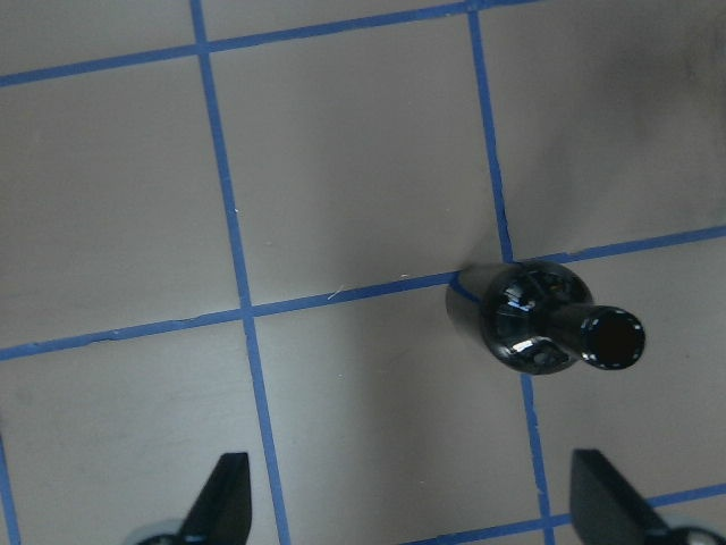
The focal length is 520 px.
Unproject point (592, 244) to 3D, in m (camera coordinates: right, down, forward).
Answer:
(0.205, -0.025, 0.480)

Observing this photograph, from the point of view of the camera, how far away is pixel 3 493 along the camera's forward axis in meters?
0.471

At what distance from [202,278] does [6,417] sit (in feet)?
0.710

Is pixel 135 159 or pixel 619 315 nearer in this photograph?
pixel 619 315

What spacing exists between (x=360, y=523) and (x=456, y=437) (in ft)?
0.388

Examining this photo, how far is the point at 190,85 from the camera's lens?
18.40 inches

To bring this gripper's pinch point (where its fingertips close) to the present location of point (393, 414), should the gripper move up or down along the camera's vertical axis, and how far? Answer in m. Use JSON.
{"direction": "down", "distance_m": 0.072}

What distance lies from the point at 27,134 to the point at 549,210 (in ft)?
1.551

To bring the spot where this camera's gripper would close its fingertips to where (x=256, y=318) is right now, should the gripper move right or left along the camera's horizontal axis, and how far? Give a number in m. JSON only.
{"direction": "left", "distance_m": 0.112}

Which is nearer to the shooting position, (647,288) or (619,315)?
(619,315)

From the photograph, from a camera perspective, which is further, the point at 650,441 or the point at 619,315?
the point at 650,441

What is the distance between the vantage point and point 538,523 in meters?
0.484

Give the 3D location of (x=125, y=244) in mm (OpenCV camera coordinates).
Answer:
(-217, -24, 469)

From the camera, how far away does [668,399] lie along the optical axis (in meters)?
0.485

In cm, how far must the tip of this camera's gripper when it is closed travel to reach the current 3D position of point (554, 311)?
15.2

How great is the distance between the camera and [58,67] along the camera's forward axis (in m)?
0.464

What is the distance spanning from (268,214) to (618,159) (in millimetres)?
323

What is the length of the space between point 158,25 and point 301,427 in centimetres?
38.2

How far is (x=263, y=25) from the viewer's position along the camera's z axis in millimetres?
468

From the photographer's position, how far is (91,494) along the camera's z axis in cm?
47.3

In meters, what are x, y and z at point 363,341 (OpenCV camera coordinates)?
(-0.004, 0.063, 0.476)

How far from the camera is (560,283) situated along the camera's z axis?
12.50 inches

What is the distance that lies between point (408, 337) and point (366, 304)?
0.049 m

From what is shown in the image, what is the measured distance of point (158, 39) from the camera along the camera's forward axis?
1.527 feet

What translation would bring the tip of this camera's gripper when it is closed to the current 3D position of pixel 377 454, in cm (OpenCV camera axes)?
(-0.4, 10.9, 31.8)
